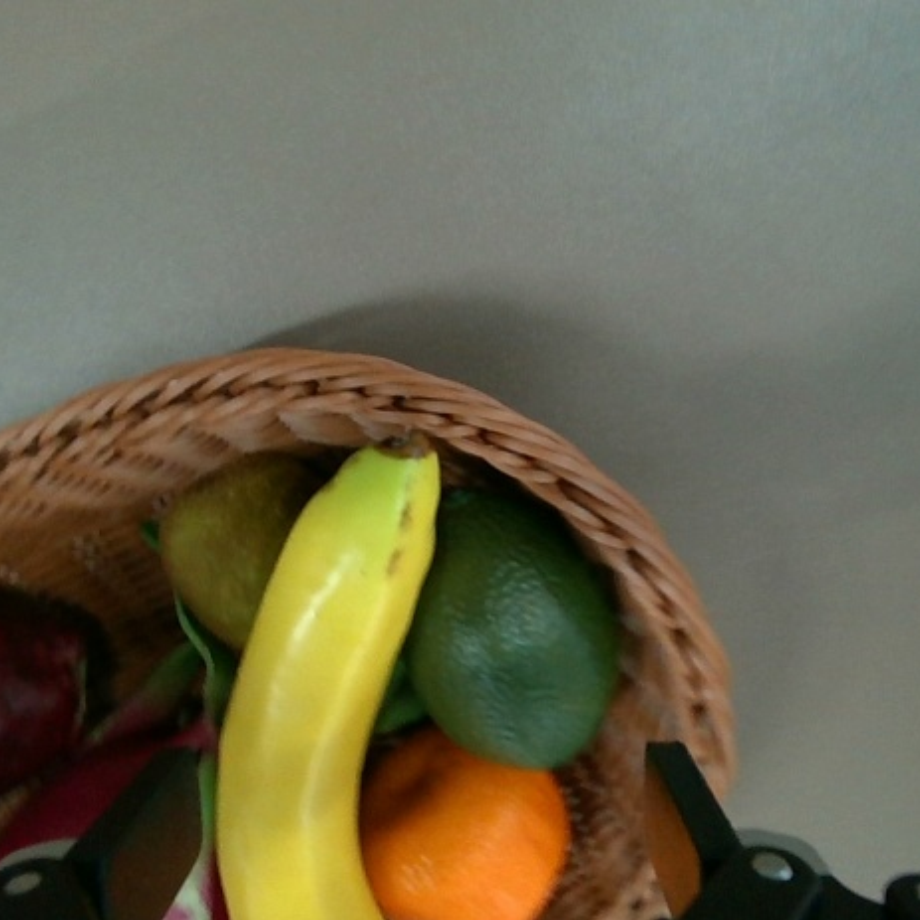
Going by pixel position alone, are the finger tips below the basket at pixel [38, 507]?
Yes.
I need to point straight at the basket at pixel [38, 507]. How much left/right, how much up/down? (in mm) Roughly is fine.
Shift 127 mm to the left and 41 mm up.
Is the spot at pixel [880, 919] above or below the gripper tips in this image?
In the image, the spot at pixel [880, 919] is below the gripper tips.
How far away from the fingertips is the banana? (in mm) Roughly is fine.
I estimate 48 mm.
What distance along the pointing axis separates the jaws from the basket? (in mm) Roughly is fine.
It's 87 mm.
